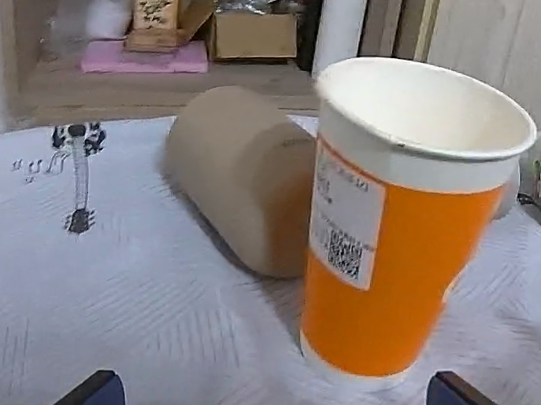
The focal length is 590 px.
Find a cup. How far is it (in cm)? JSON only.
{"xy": [421, 146], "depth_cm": 17.7}
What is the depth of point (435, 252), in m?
0.209
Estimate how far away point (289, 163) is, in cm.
28.6
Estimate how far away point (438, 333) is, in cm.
29.8
